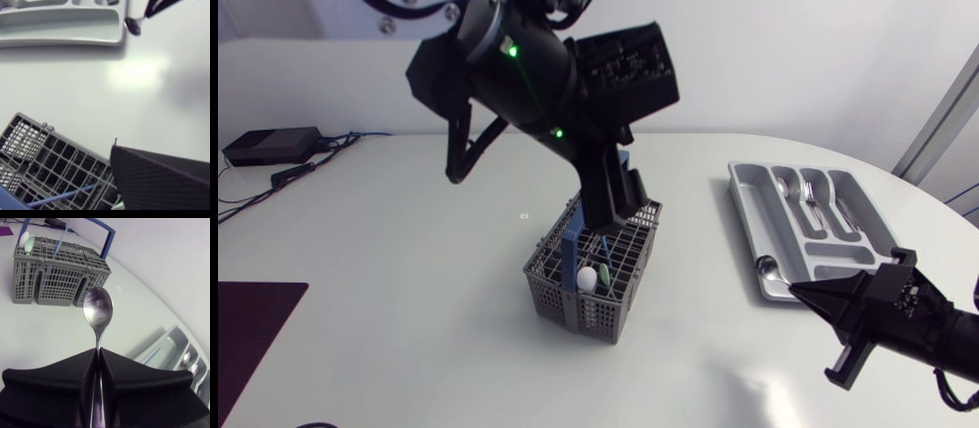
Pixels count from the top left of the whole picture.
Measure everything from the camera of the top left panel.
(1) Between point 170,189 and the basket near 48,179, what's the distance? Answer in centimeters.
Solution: 23.5 cm
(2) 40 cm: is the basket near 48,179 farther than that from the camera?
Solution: no
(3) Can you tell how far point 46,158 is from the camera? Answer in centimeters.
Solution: 27.6 cm
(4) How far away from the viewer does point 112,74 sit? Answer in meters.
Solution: 0.434 m
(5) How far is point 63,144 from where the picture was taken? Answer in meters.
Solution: 0.290 m
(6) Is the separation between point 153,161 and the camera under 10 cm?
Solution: yes
